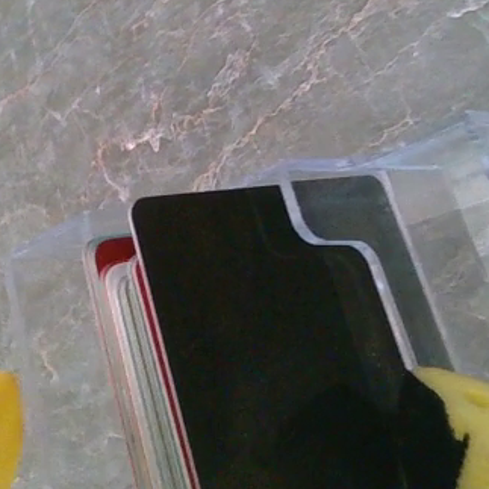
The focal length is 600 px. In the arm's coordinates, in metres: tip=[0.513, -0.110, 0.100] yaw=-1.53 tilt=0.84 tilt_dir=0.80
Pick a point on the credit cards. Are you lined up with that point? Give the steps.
Credit cards: at (235, 302)
Spot straight below the gripper: (204, 402)
Offset right in the picture ~ 0.001 m
Offset up in the picture ~ 0.015 m
Picture right, in the arm's axes = (cos(yaw), sin(yaw)) = (cos(-1.53), sin(-1.53)) = (0.041, -0.999)
Picture up, in the arm's axes = (-sin(yaw), cos(yaw)) = (0.999, 0.041)
Move = offset right * picture right + offset up * picture up = 0.001 * (0.041, -0.999) + 0.015 * (0.999, 0.041) = (0.015, 0.000) m
Target = tip + move = (0.513, -0.110) + (0.015, 0.000) = (0.528, -0.110) m
Length of the move = sqrt(0.015**2 + 0.000**2) = 0.015 m
Lined up (within 0.02 m)? 0.015 < 0.02, so yes
